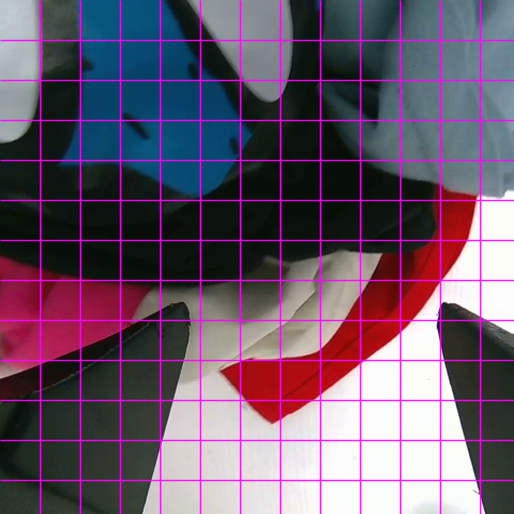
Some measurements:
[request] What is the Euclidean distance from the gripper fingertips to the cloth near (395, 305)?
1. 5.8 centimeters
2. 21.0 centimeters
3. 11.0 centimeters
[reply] 3
